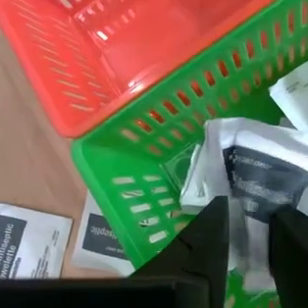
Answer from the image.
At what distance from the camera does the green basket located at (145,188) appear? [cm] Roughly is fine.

15

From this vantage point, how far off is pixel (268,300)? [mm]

136

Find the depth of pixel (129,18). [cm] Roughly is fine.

20

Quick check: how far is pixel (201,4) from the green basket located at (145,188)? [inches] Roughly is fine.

4

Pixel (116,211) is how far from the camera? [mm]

124

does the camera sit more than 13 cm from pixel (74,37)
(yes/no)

yes

